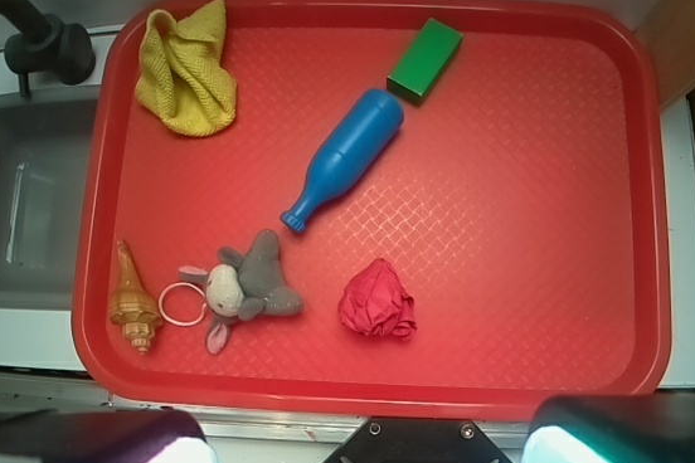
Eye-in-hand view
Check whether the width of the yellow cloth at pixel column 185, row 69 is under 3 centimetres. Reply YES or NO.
NO

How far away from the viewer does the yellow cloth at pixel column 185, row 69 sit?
Estimated at 28.3 centimetres.

